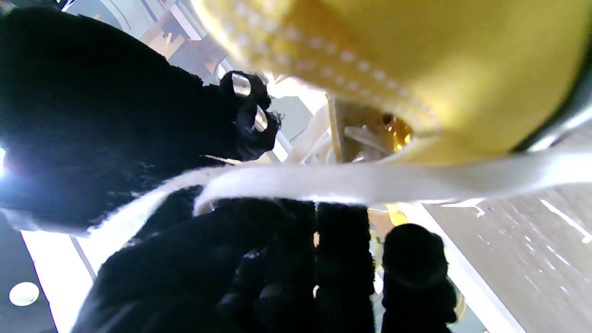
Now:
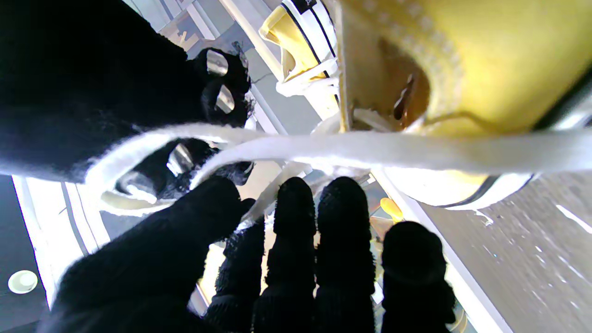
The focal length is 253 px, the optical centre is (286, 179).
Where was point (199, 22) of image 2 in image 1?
[183, 22]
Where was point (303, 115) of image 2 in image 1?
[295, 112]
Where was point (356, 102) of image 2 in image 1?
[346, 121]
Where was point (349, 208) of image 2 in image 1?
[346, 221]
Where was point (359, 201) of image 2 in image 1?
[356, 213]
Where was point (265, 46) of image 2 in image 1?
hidden
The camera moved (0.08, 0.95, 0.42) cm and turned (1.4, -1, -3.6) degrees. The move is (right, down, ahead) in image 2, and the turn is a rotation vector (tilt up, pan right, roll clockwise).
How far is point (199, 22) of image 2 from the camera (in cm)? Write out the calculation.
Match in image 1: (183, 22)
Lens distortion: small
Without the rotation = (183, 22) rotated by (-1.4, 1, 3.6) degrees = (199, 26)
Parallax in y = 26 - 22 = 4 px, too small to triangulate
Estimated depth ≈ 74.0 cm
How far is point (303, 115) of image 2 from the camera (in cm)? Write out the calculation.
Match in image 1: (295, 112)
Lens distortion: small
Without the rotation = (295, 112) rotated by (-1.4, 1, 3.6) degrees = (303, 119)
Parallax in y = 119 - 115 = 4 px, too small to triangulate
Estimated depth ≈ 58.6 cm
